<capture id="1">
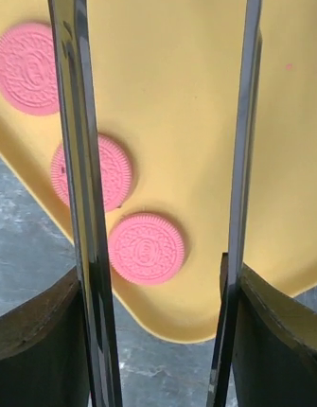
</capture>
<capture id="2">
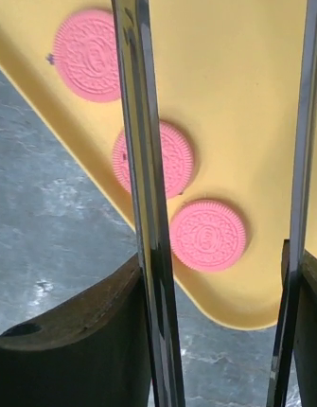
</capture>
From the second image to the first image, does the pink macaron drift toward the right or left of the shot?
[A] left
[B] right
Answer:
[A] left
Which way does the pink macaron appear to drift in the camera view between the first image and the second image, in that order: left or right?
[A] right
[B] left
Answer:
[A] right
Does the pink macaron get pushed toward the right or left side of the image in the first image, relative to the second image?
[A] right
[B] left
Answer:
[B] left
